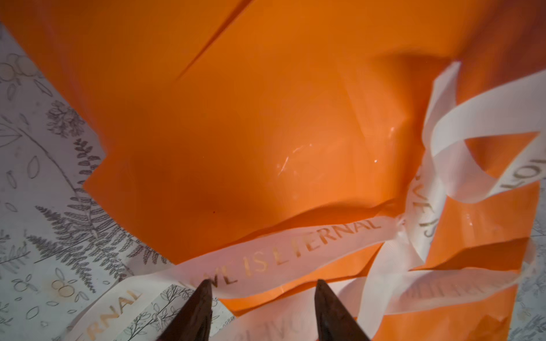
[request] Tell me the depth offset from the spot at pixel [308, 159] to the spot at pixel [143, 275]. (in meters) Round it.
[reply] About 0.03 m.
[request] Range to the spot at pixel [151, 238]? (in meters) Round it.
[reply] About 0.09 m.
[request] Between the spot at pixel [187, 73] and the spot at pixel [435, 319], which is nearer the lens?
[reply] The spot at pixel [187, 73].
[request] Distance from camera: which is greater, the spot at pixel [67, 232] or the spot at pixel [150, 144]?
[reply] The spot at pixel [67, 232].
